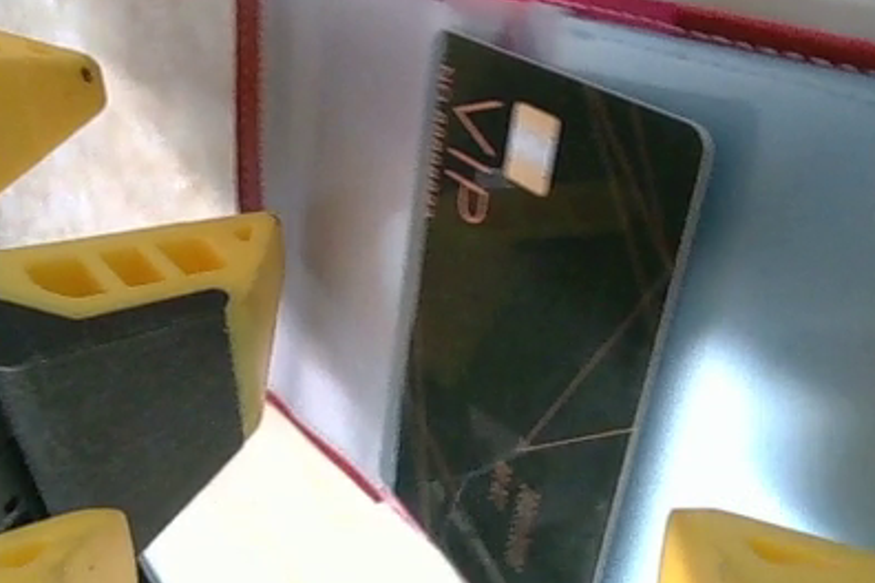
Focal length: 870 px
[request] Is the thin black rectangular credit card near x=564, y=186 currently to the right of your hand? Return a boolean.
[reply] True
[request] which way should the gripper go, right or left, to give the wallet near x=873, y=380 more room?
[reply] Left.
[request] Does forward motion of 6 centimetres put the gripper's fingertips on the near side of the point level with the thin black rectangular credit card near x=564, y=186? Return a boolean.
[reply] False
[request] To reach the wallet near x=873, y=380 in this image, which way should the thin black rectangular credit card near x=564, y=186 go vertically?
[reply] Down.
